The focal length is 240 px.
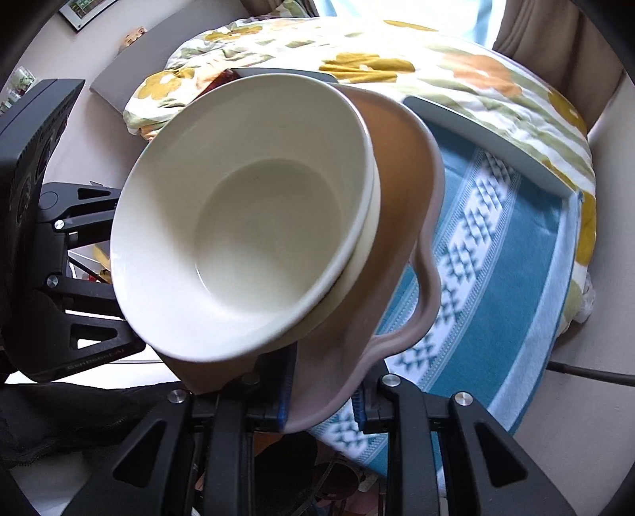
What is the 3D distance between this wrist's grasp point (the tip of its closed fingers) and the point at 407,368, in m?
0.12

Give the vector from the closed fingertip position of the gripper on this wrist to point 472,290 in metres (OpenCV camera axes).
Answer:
(0.152, -0.018, 0.079)

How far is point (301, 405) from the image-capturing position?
0.254 ft

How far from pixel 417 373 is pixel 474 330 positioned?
0.232ft

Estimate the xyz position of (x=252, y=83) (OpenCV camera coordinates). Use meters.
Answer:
(-0.029, -0.083, 0.081)

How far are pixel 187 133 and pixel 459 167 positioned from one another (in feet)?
0.93

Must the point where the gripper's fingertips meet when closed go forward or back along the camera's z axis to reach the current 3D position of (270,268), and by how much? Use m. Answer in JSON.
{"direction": "back", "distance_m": 0.020}

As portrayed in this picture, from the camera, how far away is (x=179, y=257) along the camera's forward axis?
11.5 cm

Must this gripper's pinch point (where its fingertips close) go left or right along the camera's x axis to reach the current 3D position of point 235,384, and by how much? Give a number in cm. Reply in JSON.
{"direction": "left", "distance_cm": 3.0}

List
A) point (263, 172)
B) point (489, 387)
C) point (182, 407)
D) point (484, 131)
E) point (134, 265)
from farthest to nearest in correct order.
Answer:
point (484, 131) → point (489, 387) → point (263, 172) → point (134, 265) → point (182, 407)

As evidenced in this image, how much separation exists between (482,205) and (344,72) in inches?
25.50

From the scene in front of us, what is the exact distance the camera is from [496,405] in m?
0.17

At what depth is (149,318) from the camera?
0.257ft

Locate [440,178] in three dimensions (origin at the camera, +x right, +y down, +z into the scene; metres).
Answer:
(0.037, -0.028, 0.064)

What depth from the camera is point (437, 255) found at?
8.84 inches

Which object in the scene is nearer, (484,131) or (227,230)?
(227,230)

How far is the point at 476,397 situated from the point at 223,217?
264 millimetres

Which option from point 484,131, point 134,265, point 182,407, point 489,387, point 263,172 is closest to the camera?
point 182,407

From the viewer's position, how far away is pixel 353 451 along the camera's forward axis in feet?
0.63

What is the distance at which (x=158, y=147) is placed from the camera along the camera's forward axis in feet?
0.30

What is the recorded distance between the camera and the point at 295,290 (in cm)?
10.3

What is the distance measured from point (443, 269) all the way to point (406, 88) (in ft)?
1.88

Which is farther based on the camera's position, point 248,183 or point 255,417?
point 248,183

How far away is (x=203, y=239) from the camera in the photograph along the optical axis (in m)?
0.12

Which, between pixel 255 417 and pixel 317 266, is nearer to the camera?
pixel 255 417

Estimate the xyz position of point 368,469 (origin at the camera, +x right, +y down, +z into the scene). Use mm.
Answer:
(51, 200, 183)

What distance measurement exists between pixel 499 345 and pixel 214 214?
268 millimetres
